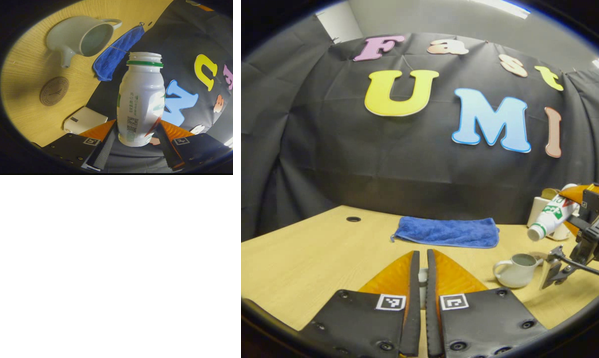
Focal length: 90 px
Q: Where along the depth axis is point x=158, y=79, counting from the camera, in cm? Reply in plain English.
A: Roughly 8.6 cm.
Q: Let me know the depth of point x=153, y=129. (in cm) Reply in plain English.
A: The depth is 10.2 cm.
Q: Calculate the distance from point x=136, y=95 to point x=155, y=63. (in cm) Reply in plain English.
A: Best guess: 4.5 cm.
